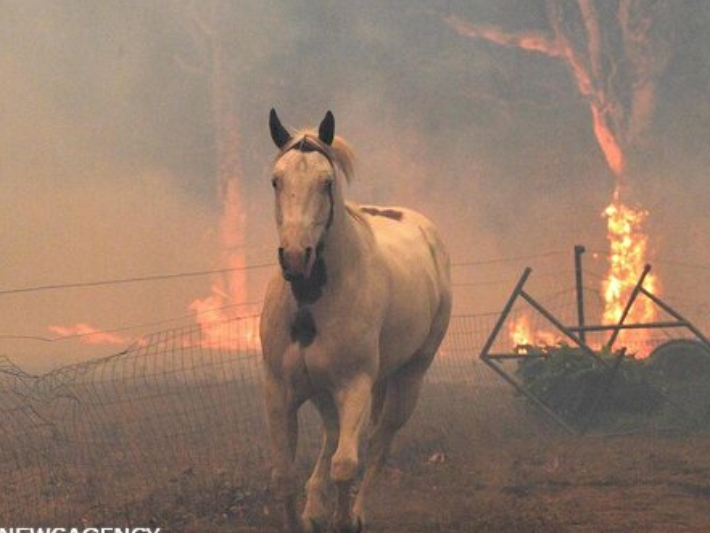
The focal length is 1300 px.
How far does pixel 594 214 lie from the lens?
156ft

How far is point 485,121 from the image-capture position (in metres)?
49.9

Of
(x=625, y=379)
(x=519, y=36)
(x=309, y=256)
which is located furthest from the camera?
(x=519, y=36)

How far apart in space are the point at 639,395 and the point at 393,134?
31.6 metres

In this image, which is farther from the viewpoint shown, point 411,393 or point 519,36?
point 519,36

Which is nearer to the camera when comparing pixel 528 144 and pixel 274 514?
pixel 274 514

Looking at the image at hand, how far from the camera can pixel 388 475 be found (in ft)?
48.9

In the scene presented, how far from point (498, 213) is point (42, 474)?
37.3 meters

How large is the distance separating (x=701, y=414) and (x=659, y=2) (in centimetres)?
2432

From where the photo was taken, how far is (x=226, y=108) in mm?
47154

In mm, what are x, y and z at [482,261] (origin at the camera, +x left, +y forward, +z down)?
(-4744, 48307, -180)

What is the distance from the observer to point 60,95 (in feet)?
161

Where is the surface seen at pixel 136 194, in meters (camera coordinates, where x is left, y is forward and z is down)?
(8.12, 48.07, -2.69)

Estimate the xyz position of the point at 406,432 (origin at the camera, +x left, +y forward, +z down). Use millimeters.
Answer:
(-694, 17433, 2235)

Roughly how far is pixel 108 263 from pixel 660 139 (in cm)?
1933

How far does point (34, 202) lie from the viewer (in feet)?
153

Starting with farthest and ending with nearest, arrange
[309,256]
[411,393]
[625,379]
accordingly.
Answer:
1. [625,379]
2. [411,393]
3. [309,256]

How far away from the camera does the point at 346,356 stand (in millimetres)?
9916

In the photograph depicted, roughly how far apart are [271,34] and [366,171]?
20.9 ft

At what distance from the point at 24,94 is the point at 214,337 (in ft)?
58.5

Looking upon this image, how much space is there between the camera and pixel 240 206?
45.1 meters

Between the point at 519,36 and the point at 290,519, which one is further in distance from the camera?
the point at 519,36

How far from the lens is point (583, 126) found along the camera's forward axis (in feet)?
159
